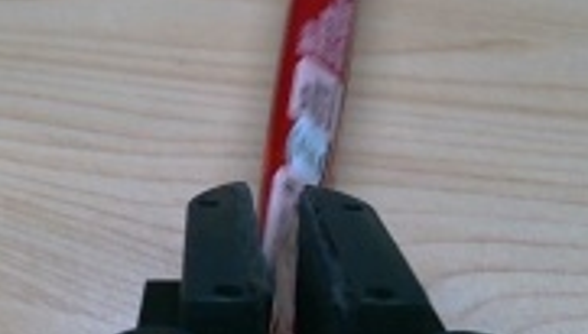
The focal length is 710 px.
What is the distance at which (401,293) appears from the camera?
77mm

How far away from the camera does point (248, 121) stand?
0.160 metres

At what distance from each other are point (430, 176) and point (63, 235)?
0.250 ft

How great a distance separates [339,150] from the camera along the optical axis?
0.154 meters

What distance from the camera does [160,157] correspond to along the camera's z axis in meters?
0.152

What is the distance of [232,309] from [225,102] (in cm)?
9.4

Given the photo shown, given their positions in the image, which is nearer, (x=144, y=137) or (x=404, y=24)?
(x=144, y=137)

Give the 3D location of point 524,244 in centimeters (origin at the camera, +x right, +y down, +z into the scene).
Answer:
(4.4, 1.5, 14.1)

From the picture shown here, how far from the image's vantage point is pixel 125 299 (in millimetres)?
128

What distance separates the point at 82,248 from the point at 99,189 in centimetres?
1.5

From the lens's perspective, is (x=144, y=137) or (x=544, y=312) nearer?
(x=544, y=312)

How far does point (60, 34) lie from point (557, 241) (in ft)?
0.412

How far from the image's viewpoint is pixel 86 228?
139 mm

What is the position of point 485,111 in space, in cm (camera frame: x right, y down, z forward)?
(4.2, -1.2, 16.4)

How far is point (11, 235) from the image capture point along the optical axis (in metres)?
0.137

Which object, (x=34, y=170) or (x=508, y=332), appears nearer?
(x=508, y=332)

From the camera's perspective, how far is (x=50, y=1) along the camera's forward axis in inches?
7.35
